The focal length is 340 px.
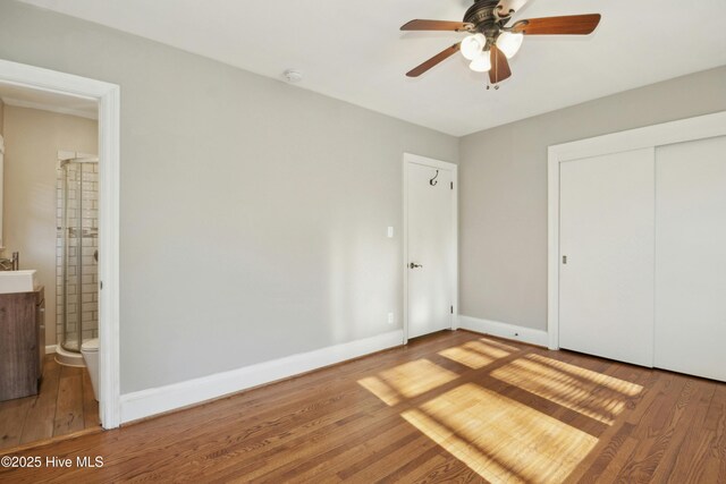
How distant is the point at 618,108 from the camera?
131 inches

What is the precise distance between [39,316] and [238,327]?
1679 mm

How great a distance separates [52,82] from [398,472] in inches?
119

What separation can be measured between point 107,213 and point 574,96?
415 centimetres

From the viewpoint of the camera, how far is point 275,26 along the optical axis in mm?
2250

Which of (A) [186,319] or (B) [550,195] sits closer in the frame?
(A) [186,319]

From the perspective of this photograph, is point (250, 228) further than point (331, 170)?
No

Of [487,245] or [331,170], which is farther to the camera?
[487,245]

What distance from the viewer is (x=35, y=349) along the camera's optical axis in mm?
2680

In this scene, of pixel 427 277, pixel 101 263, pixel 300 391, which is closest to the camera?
pixel 101 263

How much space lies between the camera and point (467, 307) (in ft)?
15.1

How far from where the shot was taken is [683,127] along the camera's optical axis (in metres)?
2.96

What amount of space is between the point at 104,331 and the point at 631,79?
4620 millimetres

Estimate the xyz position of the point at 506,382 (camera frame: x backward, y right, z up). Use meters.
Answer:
(-2.94, 1.24, -1.21)

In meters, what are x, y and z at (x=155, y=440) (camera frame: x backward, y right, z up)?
(-2.10, -1.28, -1.22)

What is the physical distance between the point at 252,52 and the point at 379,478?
9.55ft

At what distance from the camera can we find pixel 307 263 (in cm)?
319

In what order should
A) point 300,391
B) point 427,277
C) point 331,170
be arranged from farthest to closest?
point 427,277 > point 331,170 > point 300,391

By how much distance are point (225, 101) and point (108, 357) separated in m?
2.01

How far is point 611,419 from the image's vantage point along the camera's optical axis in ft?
7.61

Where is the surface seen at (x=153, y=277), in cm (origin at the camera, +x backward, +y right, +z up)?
(-240, -147, -25)

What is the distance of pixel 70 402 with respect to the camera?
256cm

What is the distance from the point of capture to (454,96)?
3.34m
